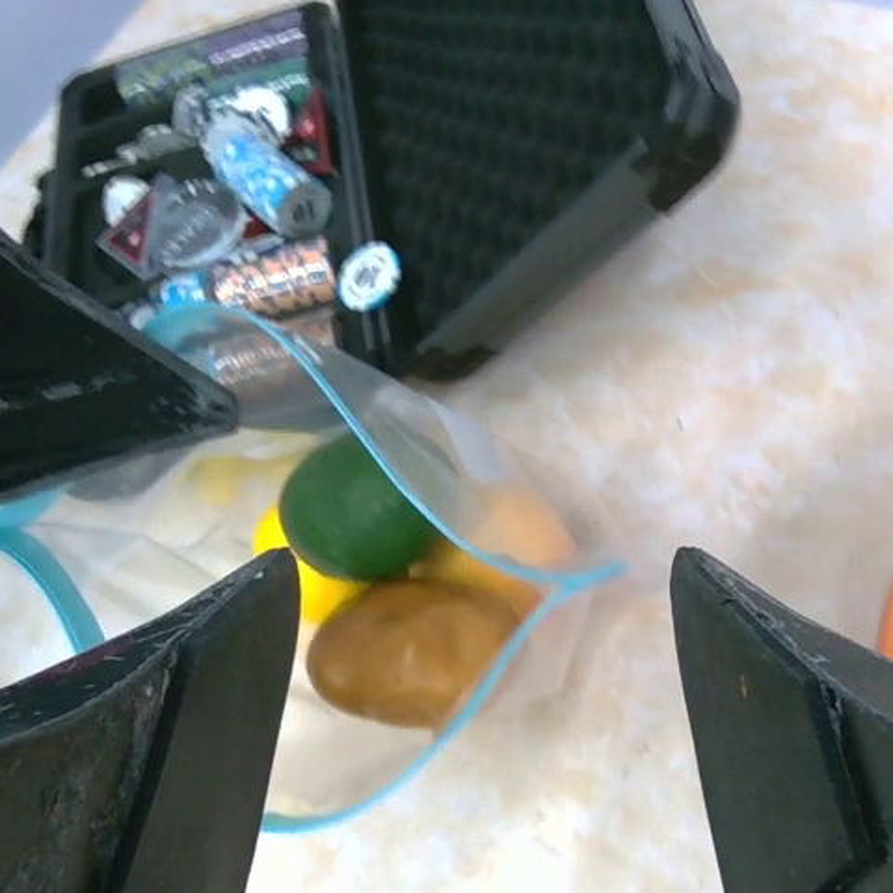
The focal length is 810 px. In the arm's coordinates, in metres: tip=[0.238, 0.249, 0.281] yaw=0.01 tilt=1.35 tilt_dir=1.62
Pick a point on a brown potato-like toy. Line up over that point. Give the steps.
Brown potato-like toy: pixel (404, 650)
Spot straight below the gripper: (601, 748)
Error right in the picture ≈ -0.061 m
Error up in the picture ≈ 0.022 m
Picture right, in the arm's axes = (cos(yaw), sin(yaw)) = (cos(0.01), sin(0.01)) = (1.000, 0.010)
Picture up, in the arm's axes = (-sin(yaw), cos(yaw)) = (-0.010, 1.000)
Move = error right · picture right + error up · picture up = -0.061 · (1.000, 0.010) + 0.022 · (-0.010, 1.000) = (-0.061, 0.021) m
Goal = tip + move = (0.238, 0.249) + (-0.061, 0.021) = (0.177, 0.270) m
Distance to move = √((-0.061)² + 0.021²) = 0.065 m
Lined up before moving (within 0.02 m)? 0.065 ≥ 0.02, so no
